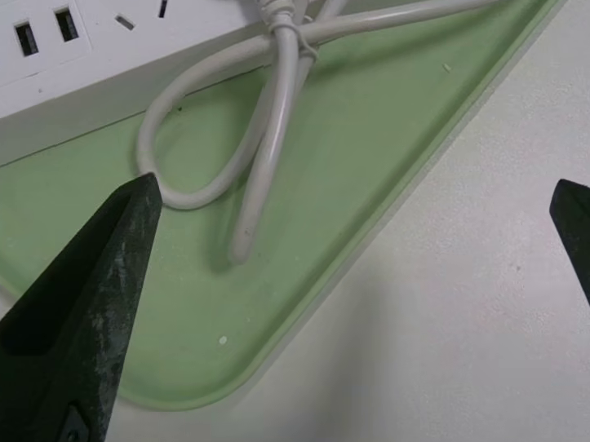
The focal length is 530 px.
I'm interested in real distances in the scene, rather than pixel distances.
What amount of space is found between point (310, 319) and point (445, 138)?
0.08m

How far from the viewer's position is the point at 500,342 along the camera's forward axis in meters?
0.19

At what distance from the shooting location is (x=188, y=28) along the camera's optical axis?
176 millimetres

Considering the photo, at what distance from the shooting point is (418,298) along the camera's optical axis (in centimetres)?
19.1

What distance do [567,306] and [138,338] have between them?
0.509 feet

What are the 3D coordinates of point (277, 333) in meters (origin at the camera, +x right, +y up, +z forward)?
(-0.006, -0.039, 0.181)

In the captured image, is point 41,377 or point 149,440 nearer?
point 41,377

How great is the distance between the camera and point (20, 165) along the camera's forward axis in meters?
0.20

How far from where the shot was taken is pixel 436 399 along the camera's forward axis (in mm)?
184

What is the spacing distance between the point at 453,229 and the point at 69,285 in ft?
0.47

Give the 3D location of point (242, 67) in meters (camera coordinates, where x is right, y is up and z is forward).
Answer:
(-0.019, 0.057, 0.193)

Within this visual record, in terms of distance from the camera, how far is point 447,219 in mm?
196

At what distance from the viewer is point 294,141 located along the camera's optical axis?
0.20 meters

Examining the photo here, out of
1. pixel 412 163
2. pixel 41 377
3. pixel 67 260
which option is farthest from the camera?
pixel 412 163

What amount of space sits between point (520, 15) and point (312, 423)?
17.7 centimetres

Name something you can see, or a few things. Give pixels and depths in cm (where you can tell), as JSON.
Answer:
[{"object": "power strip", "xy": [63, 55], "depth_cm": 17.6}, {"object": "cord", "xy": [274, 103]}]

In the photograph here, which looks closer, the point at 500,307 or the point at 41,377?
the point at 41,377

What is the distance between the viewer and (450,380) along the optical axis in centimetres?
18.5
